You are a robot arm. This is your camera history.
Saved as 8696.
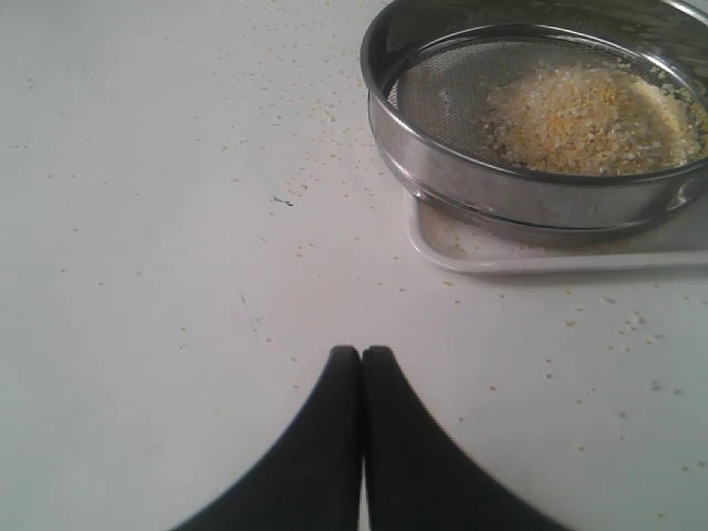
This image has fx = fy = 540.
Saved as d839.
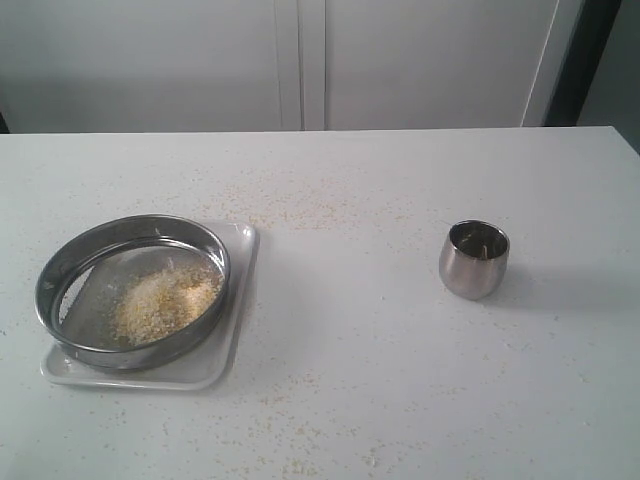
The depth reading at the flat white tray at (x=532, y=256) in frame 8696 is 275 mm.
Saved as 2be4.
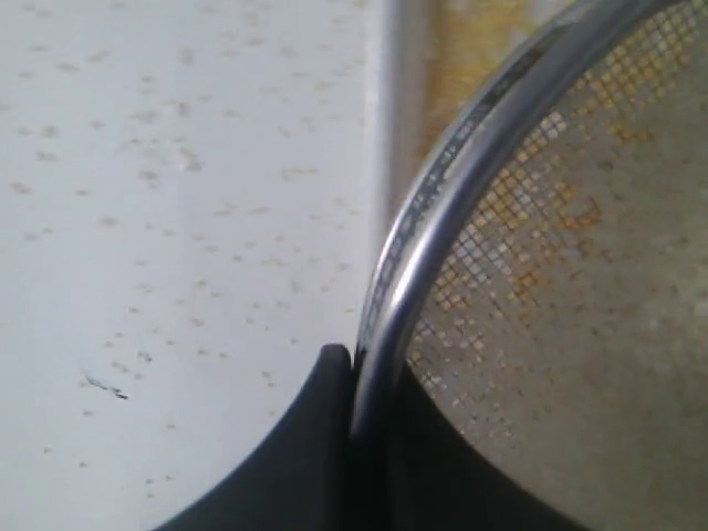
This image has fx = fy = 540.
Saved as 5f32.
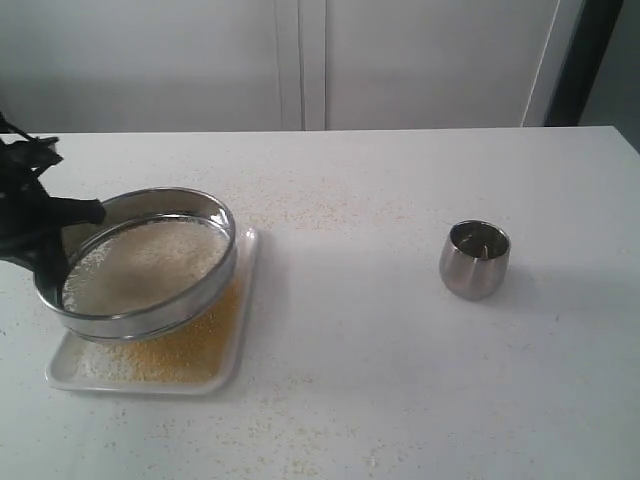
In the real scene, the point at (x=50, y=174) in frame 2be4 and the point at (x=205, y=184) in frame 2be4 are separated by 43 mm, point to point.
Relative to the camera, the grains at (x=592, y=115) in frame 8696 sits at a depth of 292 mm.
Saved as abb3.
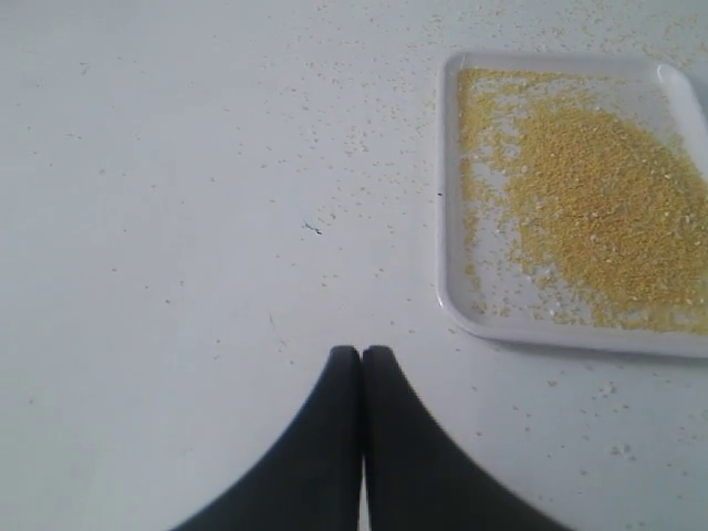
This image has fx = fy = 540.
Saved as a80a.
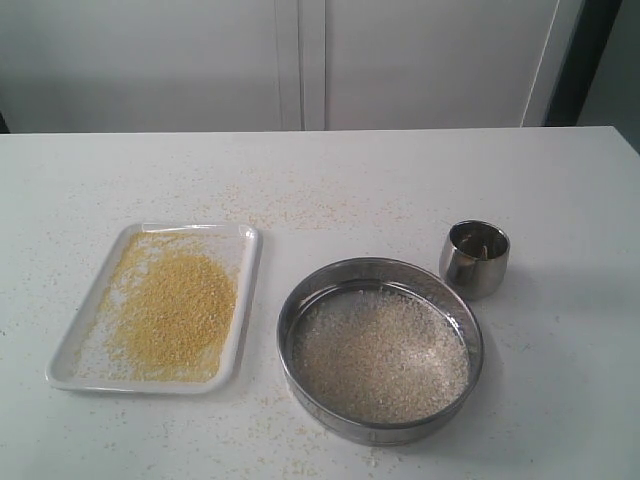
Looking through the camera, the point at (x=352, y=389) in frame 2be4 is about 96 mm away.
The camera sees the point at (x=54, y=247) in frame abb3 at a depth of 348 mm.
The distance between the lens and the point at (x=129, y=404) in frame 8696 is 241 mm.
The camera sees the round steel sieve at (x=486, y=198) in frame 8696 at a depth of 257 mm.
